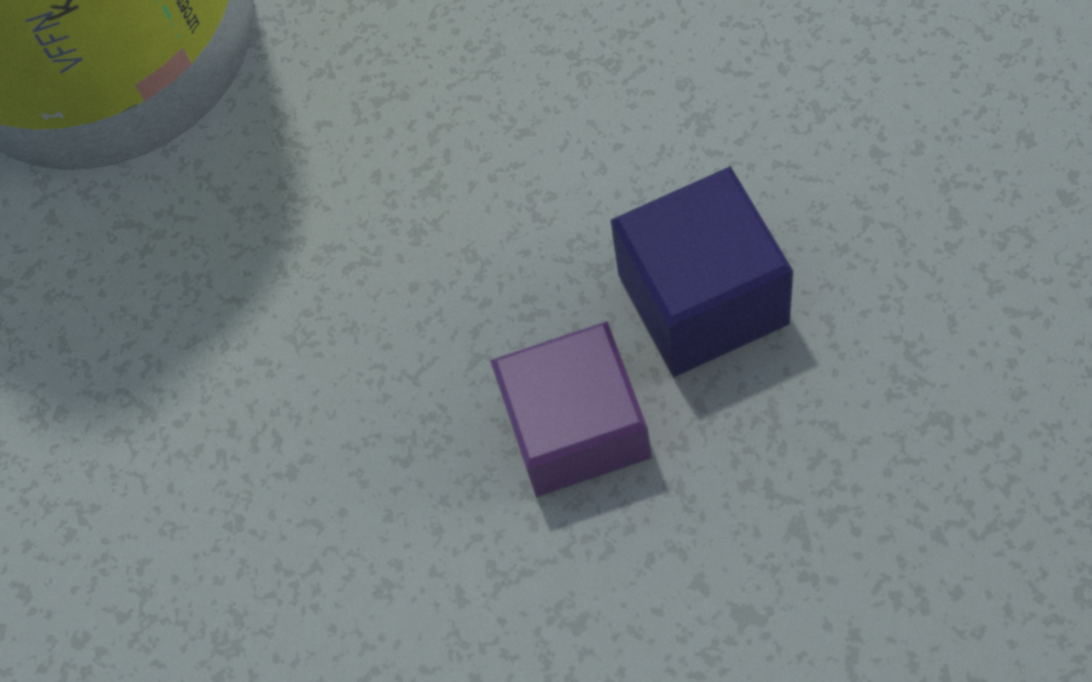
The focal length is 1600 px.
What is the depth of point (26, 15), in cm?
27.7
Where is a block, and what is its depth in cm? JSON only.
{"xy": [703, 270], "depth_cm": 27.0}
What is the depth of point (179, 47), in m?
0.30
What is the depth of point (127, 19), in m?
0.29
